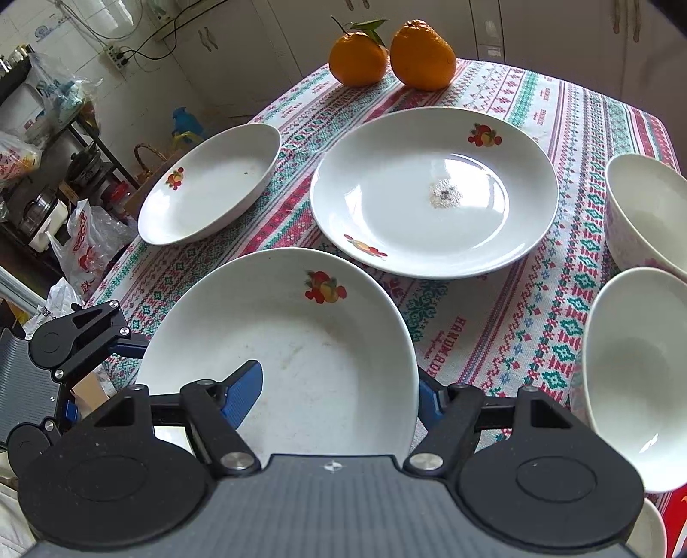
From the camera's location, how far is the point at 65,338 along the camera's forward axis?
0.173 m

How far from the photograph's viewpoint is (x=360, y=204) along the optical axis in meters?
0.245

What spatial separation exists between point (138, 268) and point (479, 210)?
34.2cm

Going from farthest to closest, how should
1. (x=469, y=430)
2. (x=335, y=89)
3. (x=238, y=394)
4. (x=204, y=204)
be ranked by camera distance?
1. (x=335, y=89)
2. (x=204, y=204)
3. (x=238, y=394)
4. (x=469, y=430)

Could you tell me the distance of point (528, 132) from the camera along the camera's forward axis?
24.3cm

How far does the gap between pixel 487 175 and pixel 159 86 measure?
1.892 metres

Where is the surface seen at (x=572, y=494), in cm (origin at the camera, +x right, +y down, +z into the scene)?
(4.5, 3.7, 3.8)

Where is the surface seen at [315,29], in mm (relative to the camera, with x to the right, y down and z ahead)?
(-64, -987, 886)

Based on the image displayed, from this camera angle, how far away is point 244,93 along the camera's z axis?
1.383 metres

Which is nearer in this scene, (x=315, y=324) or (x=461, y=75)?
(x=315, y=324)

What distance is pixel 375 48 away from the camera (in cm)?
32.1

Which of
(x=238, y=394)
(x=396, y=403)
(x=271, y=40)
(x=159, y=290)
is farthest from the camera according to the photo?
(x=271, y=40)

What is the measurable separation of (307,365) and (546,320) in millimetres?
144

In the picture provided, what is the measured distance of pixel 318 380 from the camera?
16.1 cm

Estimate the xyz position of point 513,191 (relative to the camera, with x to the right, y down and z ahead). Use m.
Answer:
(0.137, -0.079, 0.206)

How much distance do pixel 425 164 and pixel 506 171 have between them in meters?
0.072

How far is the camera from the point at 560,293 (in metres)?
0.166

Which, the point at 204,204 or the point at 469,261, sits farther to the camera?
the point at 204,204

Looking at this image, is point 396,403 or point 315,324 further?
point 315,324

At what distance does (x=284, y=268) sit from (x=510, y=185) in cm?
18.1

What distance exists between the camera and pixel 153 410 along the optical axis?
8.1 cm

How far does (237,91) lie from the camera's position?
1.391 meters

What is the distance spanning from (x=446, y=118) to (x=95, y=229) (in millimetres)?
1215
